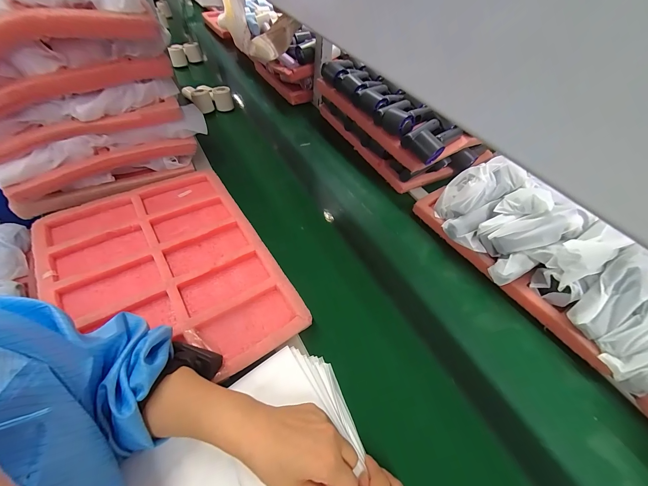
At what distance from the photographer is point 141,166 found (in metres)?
0.599

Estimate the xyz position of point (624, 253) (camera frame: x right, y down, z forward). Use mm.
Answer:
(505, 17, 465)

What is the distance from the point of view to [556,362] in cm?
50.7

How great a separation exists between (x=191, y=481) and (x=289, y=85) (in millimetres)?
1073

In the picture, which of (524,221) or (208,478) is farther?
(524,221)

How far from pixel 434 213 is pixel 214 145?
533 mm

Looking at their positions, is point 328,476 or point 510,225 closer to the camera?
point 328,476

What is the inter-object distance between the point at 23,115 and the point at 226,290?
0.435 m

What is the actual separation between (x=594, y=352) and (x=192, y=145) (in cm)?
83.1

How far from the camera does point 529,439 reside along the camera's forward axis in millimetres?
397

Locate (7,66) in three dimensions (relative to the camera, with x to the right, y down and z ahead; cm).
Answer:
(-47.9, -26.7, 41.7)

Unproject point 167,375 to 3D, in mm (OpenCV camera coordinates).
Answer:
(-175, 147, 308)

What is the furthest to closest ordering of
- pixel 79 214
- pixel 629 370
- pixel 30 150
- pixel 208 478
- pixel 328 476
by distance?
pixel 79 214
pixel 30 150
pixel 629 370
pixel 208 478
pixel 328 476

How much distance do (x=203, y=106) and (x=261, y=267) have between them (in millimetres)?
622

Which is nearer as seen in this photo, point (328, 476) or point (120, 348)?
point (328, 476)

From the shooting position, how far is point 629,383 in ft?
1.377

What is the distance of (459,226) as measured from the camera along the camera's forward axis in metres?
0.543

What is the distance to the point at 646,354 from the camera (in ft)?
1.353

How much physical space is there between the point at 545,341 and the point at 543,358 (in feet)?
0.151

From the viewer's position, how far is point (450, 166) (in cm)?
71.2

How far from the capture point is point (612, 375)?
0.428m

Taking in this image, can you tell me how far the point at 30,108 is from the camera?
44.7 cm

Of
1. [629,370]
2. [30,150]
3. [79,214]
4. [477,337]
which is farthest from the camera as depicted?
[477,337]
